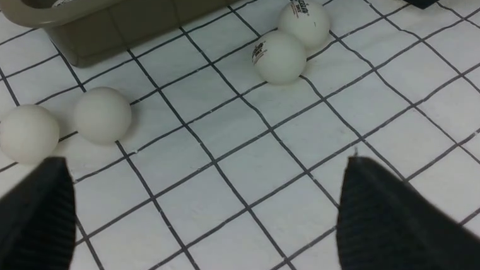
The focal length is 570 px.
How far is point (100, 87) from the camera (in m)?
0.399
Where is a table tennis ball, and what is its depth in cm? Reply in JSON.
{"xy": [103, 114], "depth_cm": 38.3}
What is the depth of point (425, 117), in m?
0.400
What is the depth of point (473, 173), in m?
0.370
